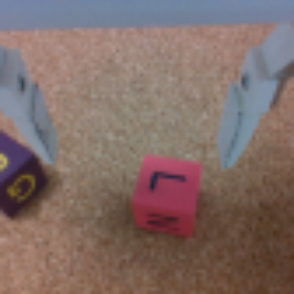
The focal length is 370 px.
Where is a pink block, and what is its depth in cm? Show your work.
Pixel: (166, 194)
Endpoints: (159, 230), (174, 158)
Apparent size = √((174 - 159)² + (230 - 158)²) = 74 px
Physical size ≈ 4.3 cm
Depth = focal length × physical size / apparent size = 370 × 4.3 / 74 = 21.5 cm
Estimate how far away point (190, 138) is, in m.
0.265
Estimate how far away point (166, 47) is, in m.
0.322
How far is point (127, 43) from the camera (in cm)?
32.6
